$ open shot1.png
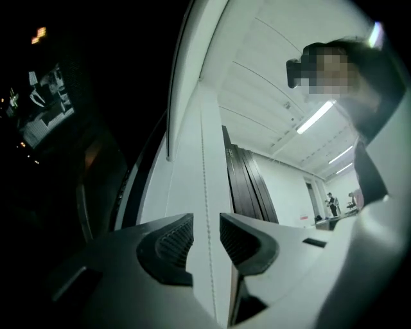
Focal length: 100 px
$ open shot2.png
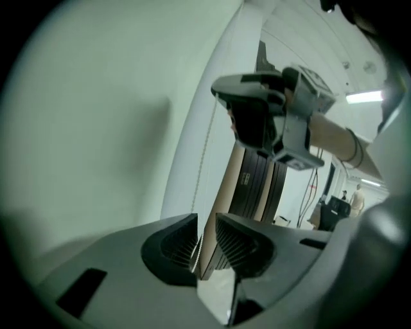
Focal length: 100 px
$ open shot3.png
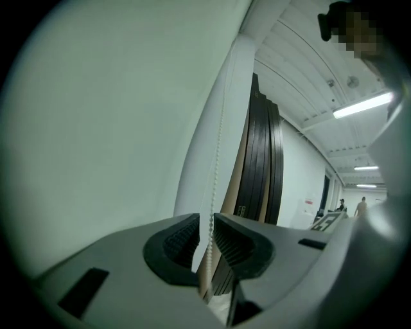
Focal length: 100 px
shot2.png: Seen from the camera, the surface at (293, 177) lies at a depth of 170.9 cm.
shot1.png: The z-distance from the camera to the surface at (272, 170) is 229.0 cm.
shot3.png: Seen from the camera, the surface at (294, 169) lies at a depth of 178.5 cm.
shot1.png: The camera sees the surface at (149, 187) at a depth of 24.2 cm.
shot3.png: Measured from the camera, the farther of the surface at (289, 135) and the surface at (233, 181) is the surface at (289, 135).
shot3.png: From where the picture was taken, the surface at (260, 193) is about 56.5 cm away.
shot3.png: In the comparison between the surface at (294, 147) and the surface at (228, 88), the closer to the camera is the surface at (228, 88).
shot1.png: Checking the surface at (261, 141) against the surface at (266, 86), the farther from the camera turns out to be the surface at (261, 141).
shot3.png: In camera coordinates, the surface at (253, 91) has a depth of 47.8 cm.
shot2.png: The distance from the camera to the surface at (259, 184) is 55.9 cm.
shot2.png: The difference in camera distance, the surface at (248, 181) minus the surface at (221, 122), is 11.2 cm.
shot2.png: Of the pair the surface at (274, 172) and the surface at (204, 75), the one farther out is the surface at (274, 172).
